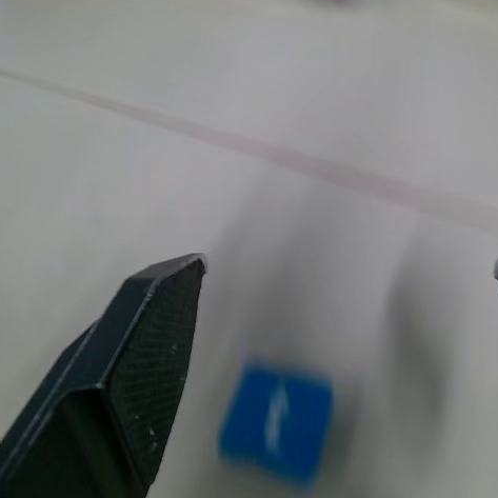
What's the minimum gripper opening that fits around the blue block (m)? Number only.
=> 0.029
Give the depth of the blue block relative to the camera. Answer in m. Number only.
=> 0.124
